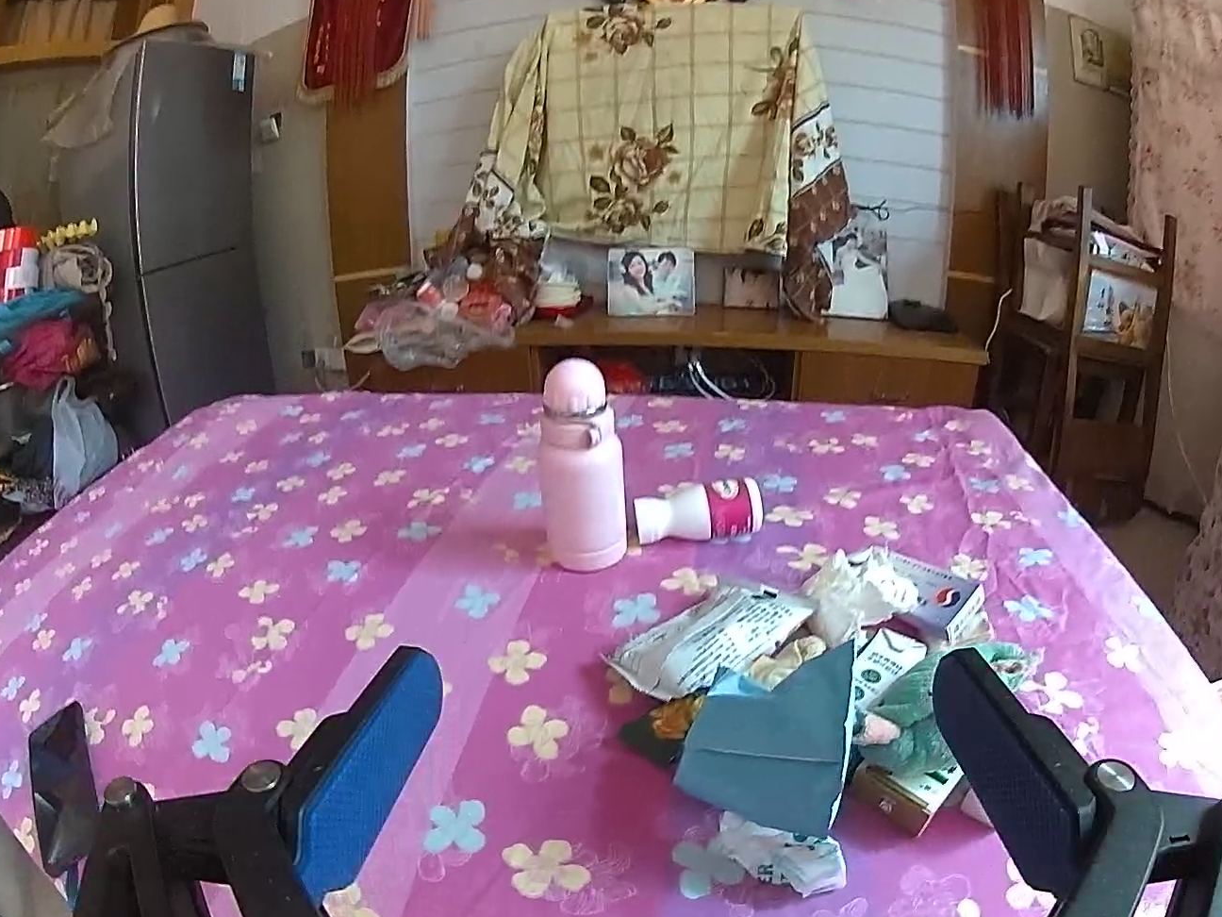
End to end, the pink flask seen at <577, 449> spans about 17.2 centimeters.
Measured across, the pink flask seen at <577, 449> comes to 6.6 centimeters.
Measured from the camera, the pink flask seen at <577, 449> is 42.6 centimeters away.
